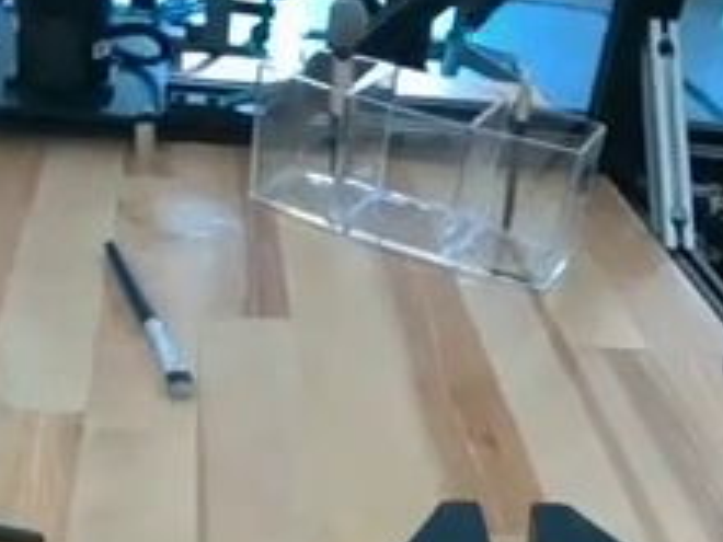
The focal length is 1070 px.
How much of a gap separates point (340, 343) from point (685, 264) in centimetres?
24.3

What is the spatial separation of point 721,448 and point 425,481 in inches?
5.55

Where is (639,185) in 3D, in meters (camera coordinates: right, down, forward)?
(0.185, -0.056, 0.708)

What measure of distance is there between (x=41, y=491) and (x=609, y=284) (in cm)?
33.7

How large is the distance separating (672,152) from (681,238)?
58 millimetres

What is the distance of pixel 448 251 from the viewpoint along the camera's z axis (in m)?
0.594

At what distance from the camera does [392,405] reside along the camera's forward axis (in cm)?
45.8

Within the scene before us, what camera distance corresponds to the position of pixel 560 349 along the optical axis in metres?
0.516

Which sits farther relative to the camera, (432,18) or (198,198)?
(198,198)

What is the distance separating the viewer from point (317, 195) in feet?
2.031

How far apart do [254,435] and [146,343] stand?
8.2 cm

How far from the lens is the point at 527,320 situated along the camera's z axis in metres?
0.541

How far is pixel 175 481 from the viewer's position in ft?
1.296

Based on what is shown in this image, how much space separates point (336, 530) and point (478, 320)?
183mm

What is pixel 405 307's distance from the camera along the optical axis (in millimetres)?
540

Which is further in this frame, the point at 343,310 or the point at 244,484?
the point at 343,310

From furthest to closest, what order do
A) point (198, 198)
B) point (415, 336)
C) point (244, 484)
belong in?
1. point (198, 198)
2. point (415, 336)
3. point (244, 484)

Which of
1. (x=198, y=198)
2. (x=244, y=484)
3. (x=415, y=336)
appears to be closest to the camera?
(x=244, y=484)

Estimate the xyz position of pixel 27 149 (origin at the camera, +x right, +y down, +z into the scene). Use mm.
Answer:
(-200, -71, 660)

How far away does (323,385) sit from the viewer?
0.465 meters

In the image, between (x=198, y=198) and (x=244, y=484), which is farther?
(x=198, y=198)

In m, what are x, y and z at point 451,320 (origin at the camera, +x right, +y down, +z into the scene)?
(0.046, 0.025, 0.532)

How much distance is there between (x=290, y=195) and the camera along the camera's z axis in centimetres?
63.1
